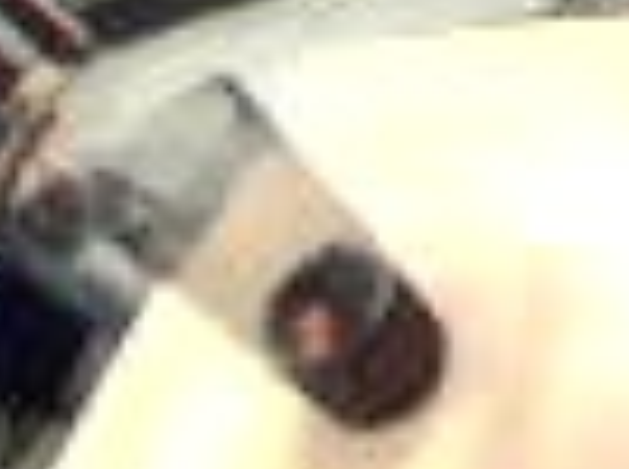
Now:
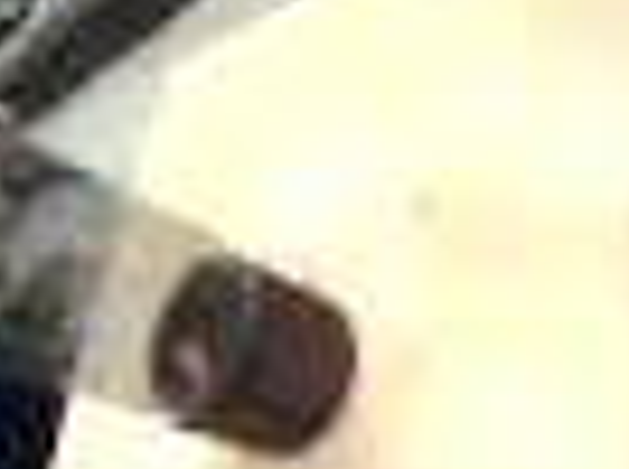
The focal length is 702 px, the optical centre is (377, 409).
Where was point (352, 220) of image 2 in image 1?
[460, 241]
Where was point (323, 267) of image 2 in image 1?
[426, 273]
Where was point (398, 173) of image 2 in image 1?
[517, 218]
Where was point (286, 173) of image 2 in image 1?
[407, 185]
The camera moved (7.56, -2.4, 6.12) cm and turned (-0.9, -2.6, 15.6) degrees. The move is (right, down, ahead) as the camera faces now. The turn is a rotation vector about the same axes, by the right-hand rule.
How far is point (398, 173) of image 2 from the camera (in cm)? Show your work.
In image 1: (517, 218)
Lens distortion: too large to triangulate
Depth by eye ~ 48.3 cm
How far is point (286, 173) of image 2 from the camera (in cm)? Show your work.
In image 1: (407, 185)
Lens distortion: too large to triangulate
Depth by eye ~ 57.5 cm
